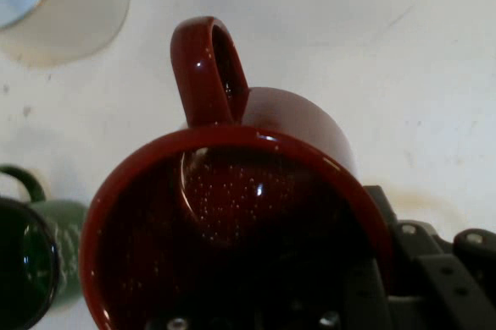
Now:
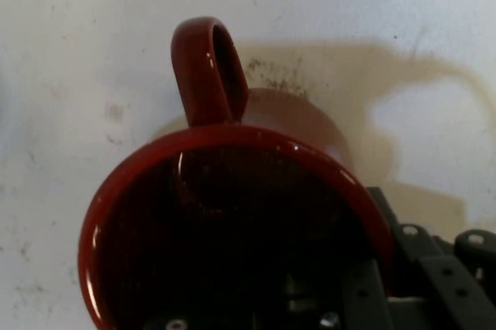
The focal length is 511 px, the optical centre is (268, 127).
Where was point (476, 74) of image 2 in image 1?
hidden
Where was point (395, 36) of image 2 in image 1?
hidden
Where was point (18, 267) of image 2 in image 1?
out of view
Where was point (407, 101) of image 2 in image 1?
hidden
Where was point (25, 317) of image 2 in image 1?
out of view
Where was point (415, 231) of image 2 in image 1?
on the gripper
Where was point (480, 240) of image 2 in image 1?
on the gripper
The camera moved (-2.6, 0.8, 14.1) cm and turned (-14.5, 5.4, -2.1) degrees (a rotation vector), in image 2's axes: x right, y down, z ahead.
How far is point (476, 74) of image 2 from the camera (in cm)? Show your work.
In image 1: hidden, so can't triangulate
Depth by eye ≈ 22.3 cm
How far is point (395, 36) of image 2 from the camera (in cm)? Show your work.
In image 1: hidden, so can't triangulate
Depth by eye ≈ 22.4 cm
